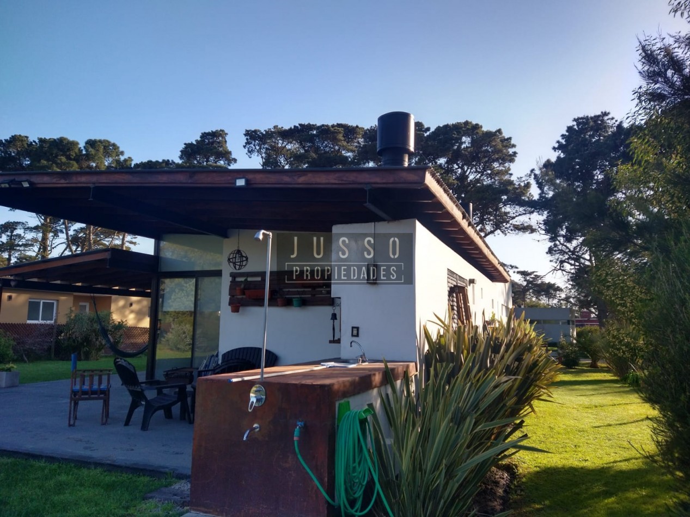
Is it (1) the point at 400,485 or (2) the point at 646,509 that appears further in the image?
(2) the point at 646,509

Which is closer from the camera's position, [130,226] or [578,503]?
[578,503]

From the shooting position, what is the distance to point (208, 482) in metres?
3.92

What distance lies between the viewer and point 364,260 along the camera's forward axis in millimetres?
6293

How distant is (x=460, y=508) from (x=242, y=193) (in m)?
3.92

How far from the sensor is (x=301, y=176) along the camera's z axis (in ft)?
17.0

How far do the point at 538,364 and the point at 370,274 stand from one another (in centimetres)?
266

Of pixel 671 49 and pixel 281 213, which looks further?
pixel 281 213

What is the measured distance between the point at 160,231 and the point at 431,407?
712cm

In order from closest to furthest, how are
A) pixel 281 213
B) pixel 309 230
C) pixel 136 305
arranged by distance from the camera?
pixel 281 213 → pixel 309 230 → pixel 136 305

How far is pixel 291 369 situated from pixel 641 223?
3.63m

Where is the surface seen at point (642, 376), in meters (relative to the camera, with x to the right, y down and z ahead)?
(2.17, 0.86, 3.81)

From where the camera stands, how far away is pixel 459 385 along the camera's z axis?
13.4 feet

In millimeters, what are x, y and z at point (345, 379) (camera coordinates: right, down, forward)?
(0, 929, 4031)

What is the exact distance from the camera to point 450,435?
11.9ft

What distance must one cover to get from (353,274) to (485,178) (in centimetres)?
2032

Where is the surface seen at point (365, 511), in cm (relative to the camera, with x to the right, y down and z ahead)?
(14, 169, 349)

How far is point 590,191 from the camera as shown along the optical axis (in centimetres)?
633

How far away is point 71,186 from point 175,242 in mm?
3995

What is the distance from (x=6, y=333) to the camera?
17.4 m

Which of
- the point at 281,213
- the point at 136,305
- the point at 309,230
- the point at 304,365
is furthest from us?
the point at 136,305

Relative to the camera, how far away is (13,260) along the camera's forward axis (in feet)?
105

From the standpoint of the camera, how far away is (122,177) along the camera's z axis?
18.5ft
